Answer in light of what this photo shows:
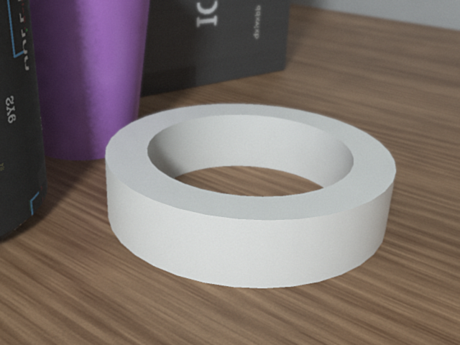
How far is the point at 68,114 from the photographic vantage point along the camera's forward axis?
249 mm

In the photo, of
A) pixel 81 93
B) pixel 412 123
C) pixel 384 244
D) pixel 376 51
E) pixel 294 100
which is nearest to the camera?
pixel 384 244

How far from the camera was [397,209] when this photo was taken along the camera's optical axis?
0.761 feet

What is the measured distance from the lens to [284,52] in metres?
0.405

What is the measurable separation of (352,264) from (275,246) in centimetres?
3.2

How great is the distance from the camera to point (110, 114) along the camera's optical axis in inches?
10.07

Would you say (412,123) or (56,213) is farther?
(412,123)

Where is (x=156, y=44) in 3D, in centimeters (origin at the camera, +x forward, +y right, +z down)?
(33.7, -4.2, -7.3)

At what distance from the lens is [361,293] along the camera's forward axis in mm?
181

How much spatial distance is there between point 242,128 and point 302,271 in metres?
0.091

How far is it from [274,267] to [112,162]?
67 mm

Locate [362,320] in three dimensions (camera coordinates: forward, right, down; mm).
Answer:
(169, 38, 43)

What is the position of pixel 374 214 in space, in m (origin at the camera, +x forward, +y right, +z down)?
(0.191, 0.047, 0.014)

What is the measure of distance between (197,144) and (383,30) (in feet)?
1.198

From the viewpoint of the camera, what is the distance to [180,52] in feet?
1.149

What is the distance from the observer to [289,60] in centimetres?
44.0

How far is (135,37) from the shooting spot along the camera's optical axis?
0.817 feet

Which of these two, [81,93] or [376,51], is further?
[376,51]

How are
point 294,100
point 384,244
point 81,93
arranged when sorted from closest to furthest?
point 384,244 < point 81,93 < point 294,100

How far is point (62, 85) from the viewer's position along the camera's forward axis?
0.242m

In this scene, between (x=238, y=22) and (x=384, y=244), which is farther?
(x=238, y=22)

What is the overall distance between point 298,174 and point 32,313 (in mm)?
130

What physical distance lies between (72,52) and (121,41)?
0.066 ft
